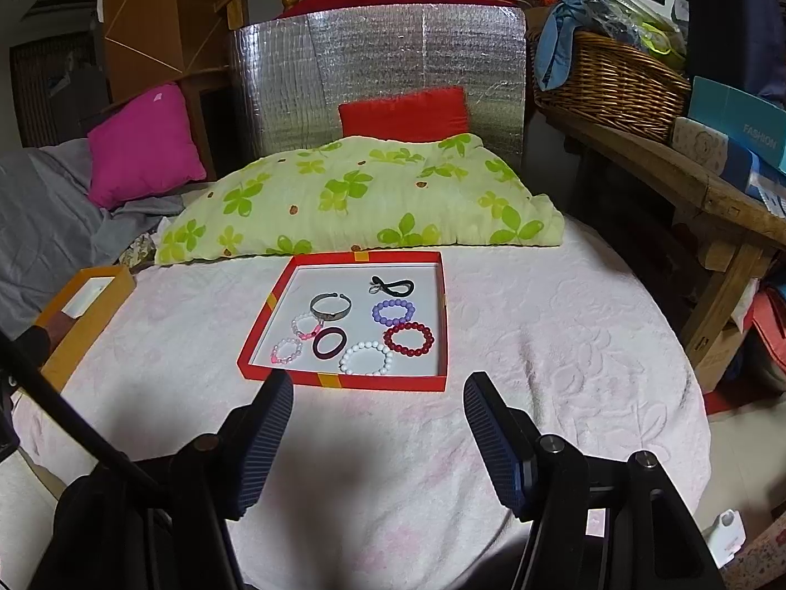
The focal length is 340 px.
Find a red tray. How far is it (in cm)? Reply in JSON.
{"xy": [260, 324], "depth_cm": 48.8}
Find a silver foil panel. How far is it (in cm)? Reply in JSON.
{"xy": [375, 71], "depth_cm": 97.2}
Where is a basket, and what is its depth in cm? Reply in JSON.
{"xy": [609, 87], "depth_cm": 53.2}
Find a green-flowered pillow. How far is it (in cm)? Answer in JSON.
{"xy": [359, 196], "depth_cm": 65.5}
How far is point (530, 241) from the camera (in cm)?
62.9
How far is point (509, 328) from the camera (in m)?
0.472
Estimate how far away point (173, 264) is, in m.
0.710
